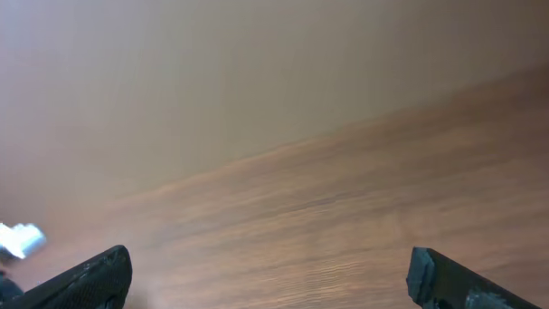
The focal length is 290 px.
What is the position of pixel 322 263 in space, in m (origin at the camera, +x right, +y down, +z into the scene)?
(0.053, 0.119, 0.322)

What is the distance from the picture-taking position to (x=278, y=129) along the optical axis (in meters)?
0.623

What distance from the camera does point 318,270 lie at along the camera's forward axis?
1.035 feet

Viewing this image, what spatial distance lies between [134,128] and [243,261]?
0.430 meters

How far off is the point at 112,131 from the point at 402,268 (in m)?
0.630

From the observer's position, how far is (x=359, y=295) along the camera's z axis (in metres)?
0.274

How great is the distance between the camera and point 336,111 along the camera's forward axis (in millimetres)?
598

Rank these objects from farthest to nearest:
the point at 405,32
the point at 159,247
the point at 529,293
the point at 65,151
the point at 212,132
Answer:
the point at 65,151 → the point at 212,132 → the point at 405,32 → the point at 159,247 → the point at 529,293

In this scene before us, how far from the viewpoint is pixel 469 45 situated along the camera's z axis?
52.5 centimetres

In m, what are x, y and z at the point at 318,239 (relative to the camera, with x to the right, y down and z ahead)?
(0.054, 0.103, 0.356)

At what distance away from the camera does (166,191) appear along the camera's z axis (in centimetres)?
65.8

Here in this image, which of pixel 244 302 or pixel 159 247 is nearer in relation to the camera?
pixel 244 302

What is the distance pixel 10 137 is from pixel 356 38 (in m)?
0.796

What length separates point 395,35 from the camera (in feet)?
1.721

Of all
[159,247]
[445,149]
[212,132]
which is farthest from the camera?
[212,132]

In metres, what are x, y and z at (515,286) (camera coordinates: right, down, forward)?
(0.192, 0.105, 0.231)

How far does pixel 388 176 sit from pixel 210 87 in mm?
378

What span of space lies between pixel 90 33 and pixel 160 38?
5.35 inches

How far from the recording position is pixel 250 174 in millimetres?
577

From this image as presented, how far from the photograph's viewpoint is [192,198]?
577mm

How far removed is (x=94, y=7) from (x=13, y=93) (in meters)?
0.286

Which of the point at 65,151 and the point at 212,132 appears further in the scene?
the point at 65,151

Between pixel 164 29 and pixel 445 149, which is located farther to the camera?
pixel 164 29
